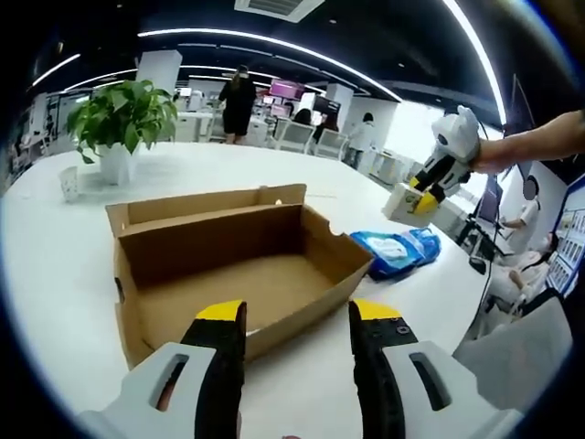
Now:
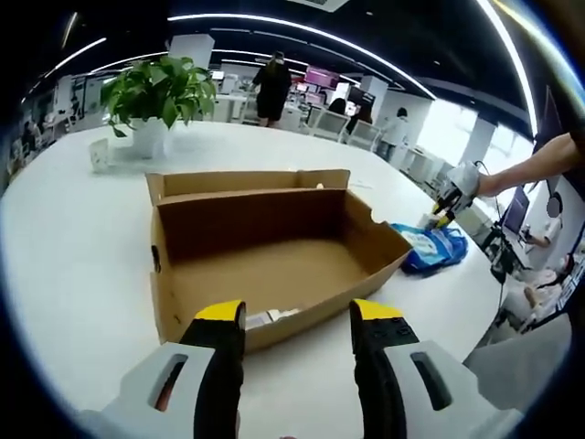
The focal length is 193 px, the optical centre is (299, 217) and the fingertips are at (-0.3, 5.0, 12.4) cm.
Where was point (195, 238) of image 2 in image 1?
[157, 265]
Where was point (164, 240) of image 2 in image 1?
[129, 269]
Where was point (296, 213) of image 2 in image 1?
[254, 232]
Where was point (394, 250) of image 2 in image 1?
[356, 259]
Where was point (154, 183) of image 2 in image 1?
[115, 214]
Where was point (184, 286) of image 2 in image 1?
[150, 312]
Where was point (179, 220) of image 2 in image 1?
[142, 249]
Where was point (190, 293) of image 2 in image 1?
[158, 317]
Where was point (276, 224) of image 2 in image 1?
[236, 245]
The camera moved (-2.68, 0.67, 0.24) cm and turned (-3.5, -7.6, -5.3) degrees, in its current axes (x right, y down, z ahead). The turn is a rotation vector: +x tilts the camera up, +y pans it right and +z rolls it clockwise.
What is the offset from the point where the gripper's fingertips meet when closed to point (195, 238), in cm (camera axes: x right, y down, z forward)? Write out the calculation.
Same point in image 1: (157, 265)
Lens distortion: too large to triangulate
Depth by eye: about 22.1 cm
Right of the camera: about -13.4 cm
Down from the camera: about 2.7 cm
Offset = (right, down, depth) - fingertips = (-13.4, 2.7, 22.1) - (-0.3, 5.0, 12.4) = (-13.1, -2.3, 9.7) cm
Between the fingers? no
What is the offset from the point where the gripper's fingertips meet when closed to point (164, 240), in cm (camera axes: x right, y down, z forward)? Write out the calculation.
Same point in image 1: (129, 269)
Lens distortion: too large to triangulate
Depth by eye: about 19.0 cm
Right of the camera: about -16.2 cm
Down from the camera: about 2.8 cm
Offset = (right, down, depth) - fingertips = (-16.2, 2.8, 19.0) - (-0.3, 5.0, 12.4) = (-15.9, -2.2, 6.6) cm
Between the fingers? no
